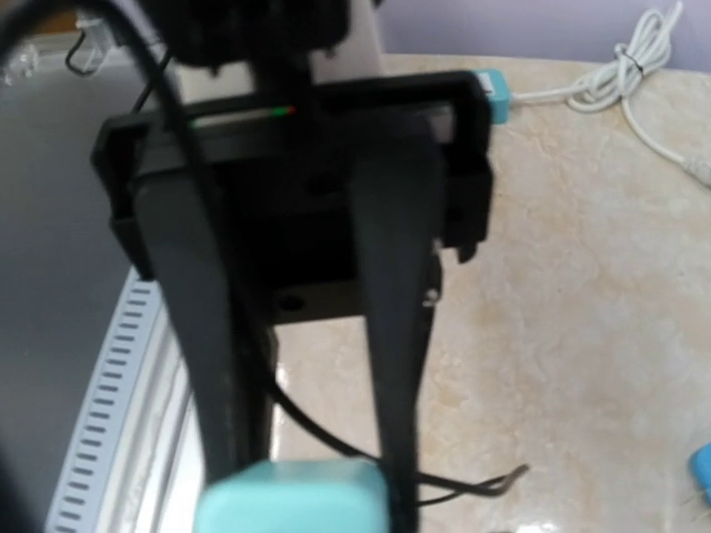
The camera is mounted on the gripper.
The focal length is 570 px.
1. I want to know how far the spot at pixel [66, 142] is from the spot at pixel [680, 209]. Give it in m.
Approximately 0.615 m.
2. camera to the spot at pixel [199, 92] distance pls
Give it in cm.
Approximately 14.1 cm.
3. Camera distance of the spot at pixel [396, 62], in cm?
Approximately 58.9 cm.
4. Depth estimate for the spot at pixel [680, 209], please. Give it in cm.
Approximately 45.4 cm.
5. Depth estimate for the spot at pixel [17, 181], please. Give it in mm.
Approximately 546 mm.
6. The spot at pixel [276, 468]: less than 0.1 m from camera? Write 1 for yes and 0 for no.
1
